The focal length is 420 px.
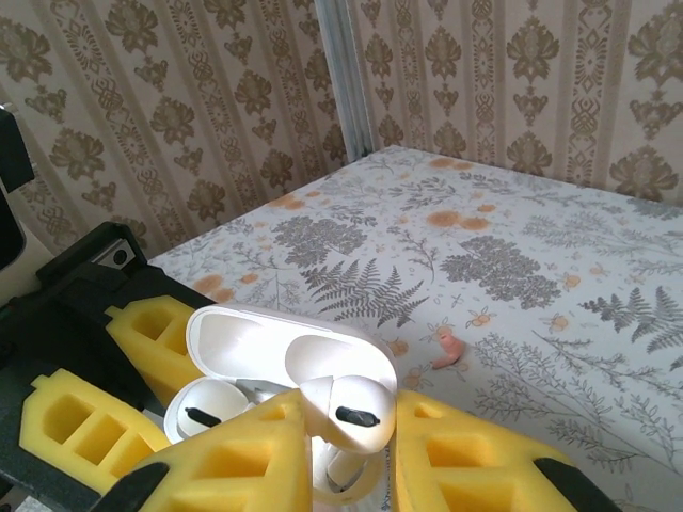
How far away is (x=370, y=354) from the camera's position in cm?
9.6

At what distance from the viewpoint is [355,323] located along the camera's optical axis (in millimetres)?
398

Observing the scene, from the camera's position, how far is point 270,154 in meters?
0.755

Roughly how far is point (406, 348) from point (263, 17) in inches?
23.14

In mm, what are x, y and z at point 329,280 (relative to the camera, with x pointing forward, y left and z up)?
(468, 17, -27)

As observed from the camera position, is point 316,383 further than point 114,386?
No

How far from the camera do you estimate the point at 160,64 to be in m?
0.605

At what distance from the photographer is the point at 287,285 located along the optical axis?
0.477m

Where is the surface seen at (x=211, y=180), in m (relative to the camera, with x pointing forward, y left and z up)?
(0.708, 0.226, 0.127)

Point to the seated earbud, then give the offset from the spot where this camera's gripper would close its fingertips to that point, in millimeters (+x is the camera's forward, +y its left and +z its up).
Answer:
(209,411), offset (7, 34, -2)

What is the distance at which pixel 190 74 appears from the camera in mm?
634

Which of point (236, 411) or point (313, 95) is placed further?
point (313, 95)

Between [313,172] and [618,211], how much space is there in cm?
52.8

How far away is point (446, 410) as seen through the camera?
0.263ft

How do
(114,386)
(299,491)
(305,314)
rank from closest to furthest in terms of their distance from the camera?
(299,491), (114,386), (305,314)

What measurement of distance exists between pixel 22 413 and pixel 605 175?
577 mm

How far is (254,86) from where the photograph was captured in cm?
69.8

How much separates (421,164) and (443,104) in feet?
0.326
